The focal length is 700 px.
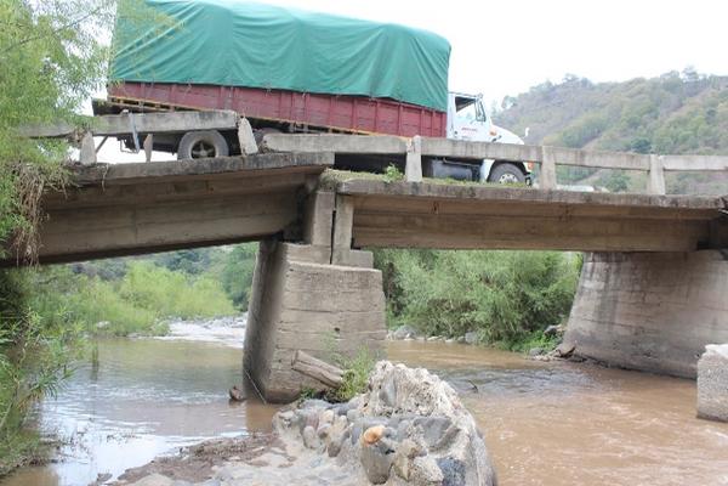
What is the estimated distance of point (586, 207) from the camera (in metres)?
13.2

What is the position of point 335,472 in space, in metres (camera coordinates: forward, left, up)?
(6.03, 0.25, -1.97)

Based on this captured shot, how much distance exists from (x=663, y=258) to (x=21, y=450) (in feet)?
44.8

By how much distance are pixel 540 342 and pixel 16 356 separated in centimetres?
1511

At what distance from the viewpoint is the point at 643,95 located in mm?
78562

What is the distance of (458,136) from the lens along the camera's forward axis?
16.3 m

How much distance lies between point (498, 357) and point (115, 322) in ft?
44.6

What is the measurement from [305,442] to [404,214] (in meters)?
6.11

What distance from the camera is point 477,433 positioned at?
611 cm

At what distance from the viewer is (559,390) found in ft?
42.3

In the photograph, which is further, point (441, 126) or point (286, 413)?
point (441, 126)

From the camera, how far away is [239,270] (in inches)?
2126

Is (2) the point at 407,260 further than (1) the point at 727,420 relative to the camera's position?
Yes

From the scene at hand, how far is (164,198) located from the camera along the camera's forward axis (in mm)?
10664

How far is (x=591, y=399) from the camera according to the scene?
39.3 ft

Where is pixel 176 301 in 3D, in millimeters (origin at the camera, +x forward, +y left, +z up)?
(35344, 9454, -2968)

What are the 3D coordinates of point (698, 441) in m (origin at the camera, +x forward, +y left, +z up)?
(8.54, -4.07, -2.42)

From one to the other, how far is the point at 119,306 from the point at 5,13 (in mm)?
21710

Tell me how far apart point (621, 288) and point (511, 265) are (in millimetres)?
4840

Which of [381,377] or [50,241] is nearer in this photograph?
[381,377]

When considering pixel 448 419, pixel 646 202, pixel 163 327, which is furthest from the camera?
pixel 163 327

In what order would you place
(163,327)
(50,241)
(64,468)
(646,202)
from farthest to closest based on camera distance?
(163,327) → (646,202) → (50,241) → (64,468)

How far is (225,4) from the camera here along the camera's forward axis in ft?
45.4
